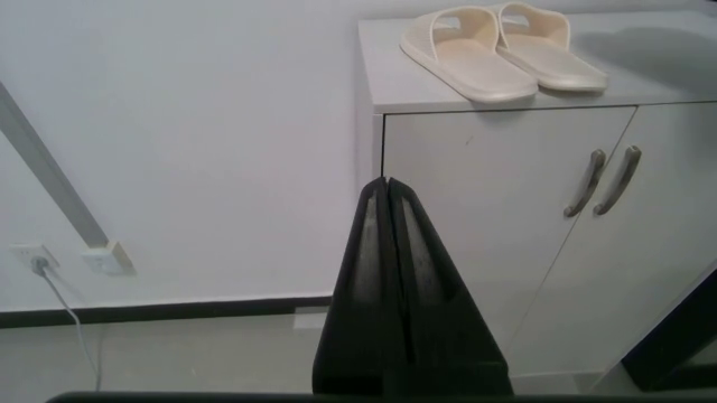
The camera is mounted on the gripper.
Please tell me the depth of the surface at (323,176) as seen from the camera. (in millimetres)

around 618 mm

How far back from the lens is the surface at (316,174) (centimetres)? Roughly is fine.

around 61 cm

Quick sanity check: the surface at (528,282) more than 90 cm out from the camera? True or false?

false

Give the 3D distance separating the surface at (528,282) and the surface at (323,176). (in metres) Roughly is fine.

around 0.35 m

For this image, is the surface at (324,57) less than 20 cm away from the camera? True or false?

false

